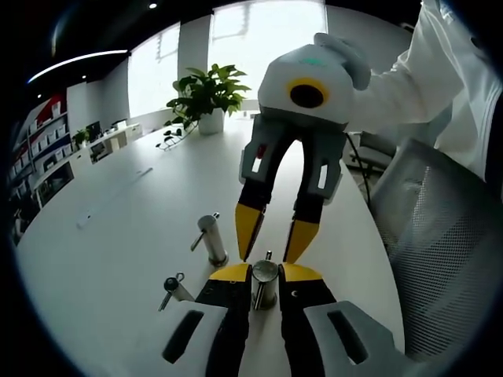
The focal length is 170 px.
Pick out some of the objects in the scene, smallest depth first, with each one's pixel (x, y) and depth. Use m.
- green potted plant: [204, 98], 0.632 m
- white cabinet: [134, 132], 2.230 m

